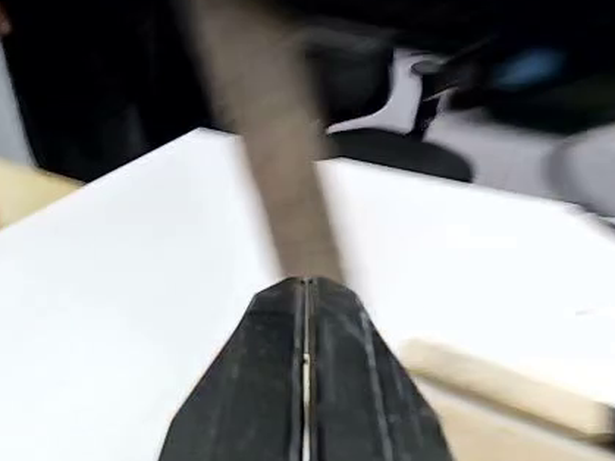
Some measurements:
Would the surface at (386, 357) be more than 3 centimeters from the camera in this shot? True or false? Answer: True.
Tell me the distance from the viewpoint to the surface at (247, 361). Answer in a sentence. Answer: The surface at (247, 361) is at a depth of 6.6 centimeters.
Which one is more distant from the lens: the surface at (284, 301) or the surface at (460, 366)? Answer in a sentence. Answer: Between the surface at (460, 366) and the surface at (284, 301), the one that lies farther from the camera is the surface at (460, 366).
